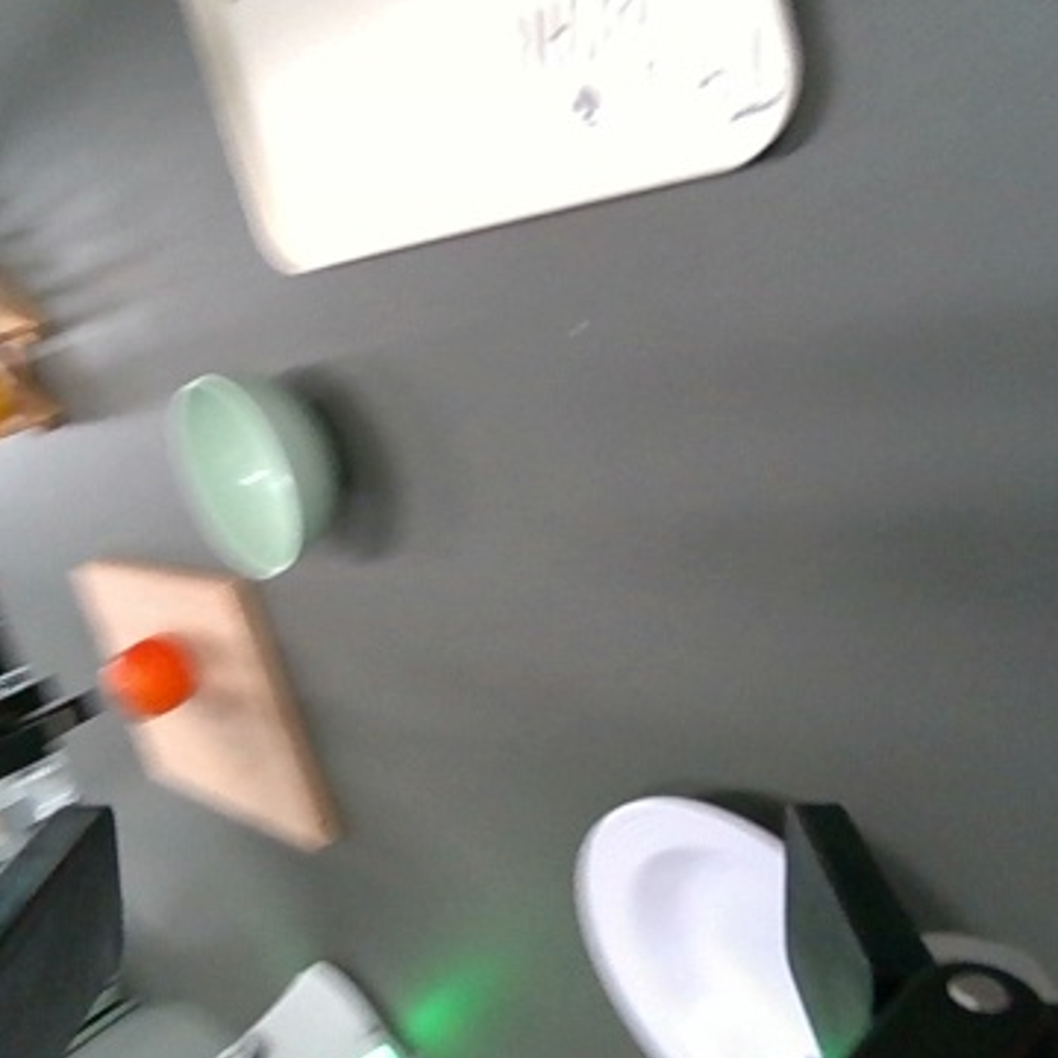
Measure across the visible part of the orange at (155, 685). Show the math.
True size: about 6.7 cm
Endpoints: (134, 644), (169, 712)
Size in pixels = sqrt((169 - 134)^2 + (712 - 644)^2) = 76 px
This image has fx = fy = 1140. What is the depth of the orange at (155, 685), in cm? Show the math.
Distance = focal length * true size / size in pixels = 1140 * 6.7 / 76 = 100.5 cm
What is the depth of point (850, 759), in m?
0.499
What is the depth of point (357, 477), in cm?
71.5
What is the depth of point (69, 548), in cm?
117.7
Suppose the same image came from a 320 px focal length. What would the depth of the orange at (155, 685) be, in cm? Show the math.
Distance = focal length * true size / size in pixels = 320 * 6.7 / 76 = 28.2 cm
